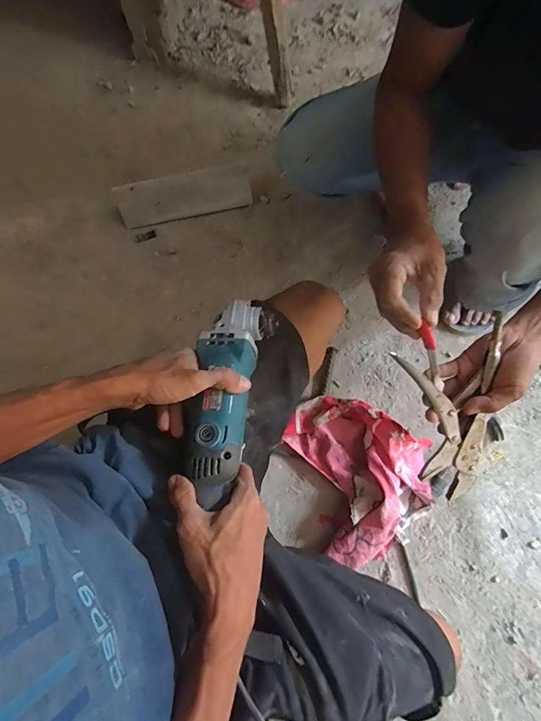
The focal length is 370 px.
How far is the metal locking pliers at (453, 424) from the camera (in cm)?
43.7
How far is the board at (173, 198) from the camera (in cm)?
87.7
